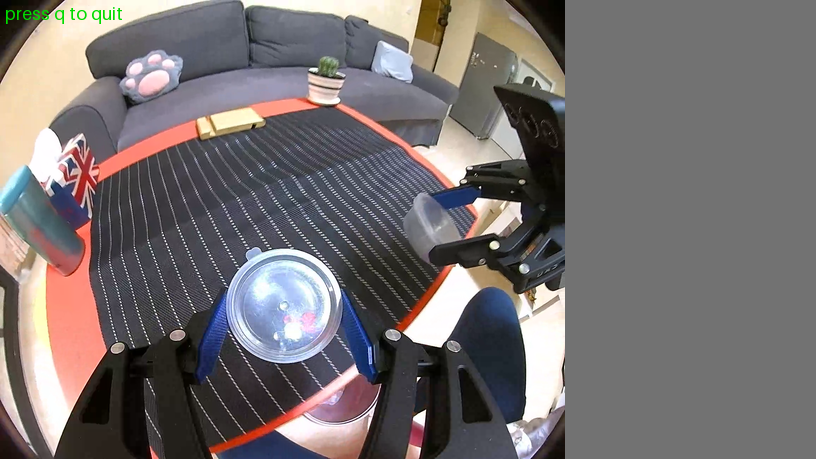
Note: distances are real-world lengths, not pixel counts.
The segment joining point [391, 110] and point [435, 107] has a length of 53.6 centimeters.
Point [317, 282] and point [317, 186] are 20.3 centimeters apart.
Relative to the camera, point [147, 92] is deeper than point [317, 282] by 47.4 centimeters.
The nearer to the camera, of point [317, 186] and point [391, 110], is point [317, 186].
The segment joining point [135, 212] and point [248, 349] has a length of 26.3 centimeters.
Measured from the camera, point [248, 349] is 9.7 centimeters away.
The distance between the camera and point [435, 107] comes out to 102.6 centimeters.
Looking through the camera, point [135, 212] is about 25.2 centimeters away.
